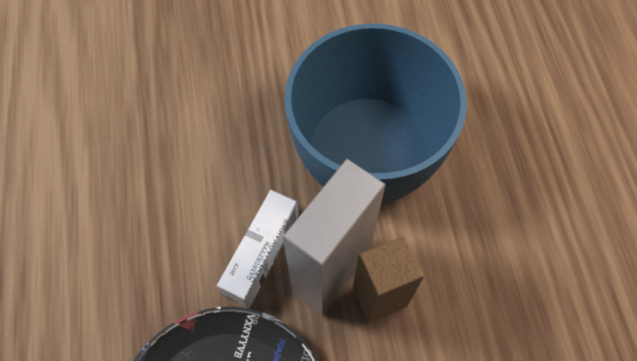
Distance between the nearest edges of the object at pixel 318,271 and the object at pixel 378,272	5 millimeters
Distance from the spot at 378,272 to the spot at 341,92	193 millimeters
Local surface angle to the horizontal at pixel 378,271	0 degrees
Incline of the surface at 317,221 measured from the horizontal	0 degrees
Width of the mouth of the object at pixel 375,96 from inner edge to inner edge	122 millimeters
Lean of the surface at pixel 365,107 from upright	90 degrees
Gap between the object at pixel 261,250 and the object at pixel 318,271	25 millimeters
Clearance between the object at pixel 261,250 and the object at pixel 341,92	22 millimeters
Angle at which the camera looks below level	66 degrees
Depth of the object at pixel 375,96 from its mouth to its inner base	80 millimeters
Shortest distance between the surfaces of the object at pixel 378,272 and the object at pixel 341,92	42 millimeters
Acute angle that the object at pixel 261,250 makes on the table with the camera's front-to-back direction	27 degrees
